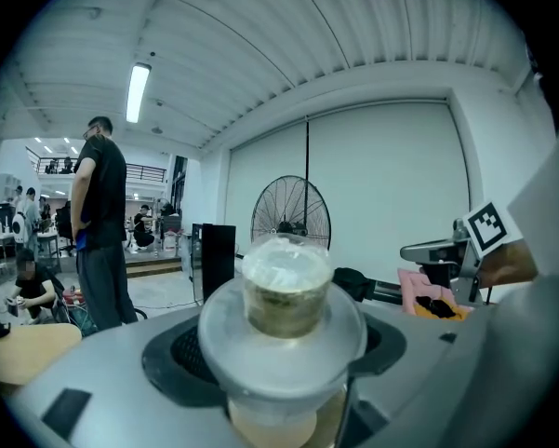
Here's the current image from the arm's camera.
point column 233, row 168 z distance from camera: 290.6 cm
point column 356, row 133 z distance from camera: 142.3 cm
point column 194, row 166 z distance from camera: 395.7 cm
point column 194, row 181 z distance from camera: 383.3 cm
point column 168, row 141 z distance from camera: 277.4 cm
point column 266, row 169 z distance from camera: 229.7 cm
